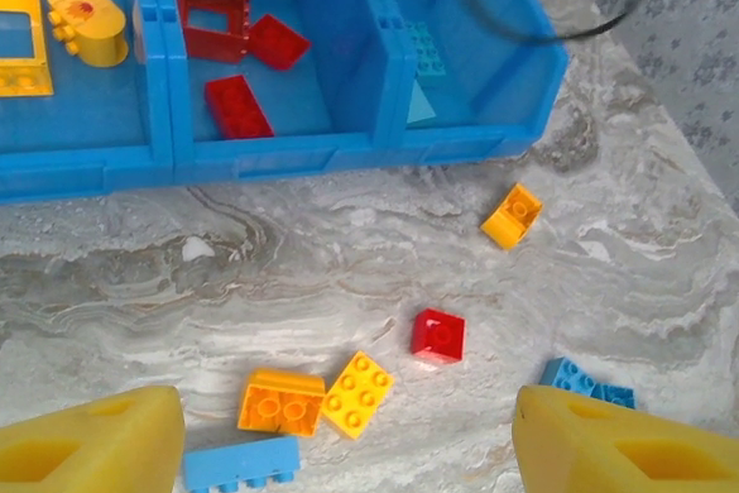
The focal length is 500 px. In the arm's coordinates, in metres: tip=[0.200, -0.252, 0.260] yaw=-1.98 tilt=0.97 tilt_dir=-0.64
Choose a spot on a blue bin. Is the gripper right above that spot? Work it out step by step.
Blue bin: at (273, 156)
Where the gripper would land: (223, 461)
Gap right in the picture ~ 0.010 m
Gap up in the picture ~ 0.191 m
Picture right, in the arm's axes = (cos(yaw), sin(yaw)) = (cos(-1.98), sin(-1.98)) = (-0.398, -0.917)
Picture up, in the arm's axes = (-sin(yaw), cos(yaw)) = (0.917, -0.398)
Move = gap right * picture right + gap up * picture up = 0.010 * (-0.398, -0.917) + 0.191 * (0.917, -0.398) = (0.171, -0.085) m
New position = tip + move = (0.200, -0.252) + (0.171, -0.085) = (0.371, -0.337) m
Length of the move = sqrt(0.171**2 + (-0.085)**2) = 0.191 m
Lined up (within 0.02 m)? 0.191 >= 0.02, so no
